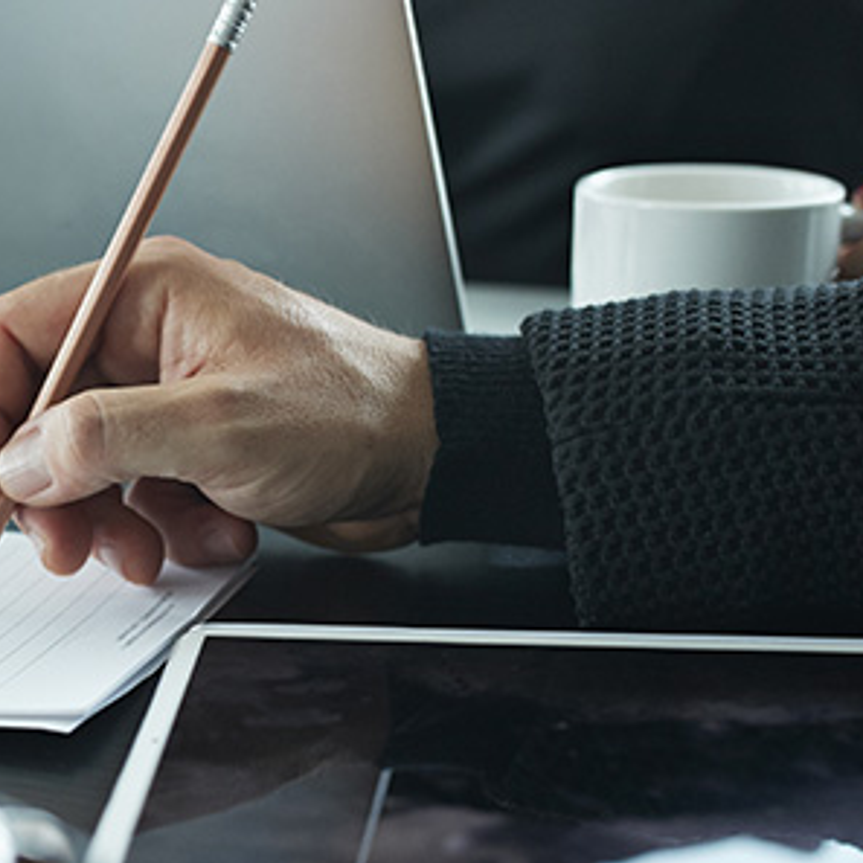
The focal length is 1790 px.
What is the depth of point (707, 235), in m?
0.828
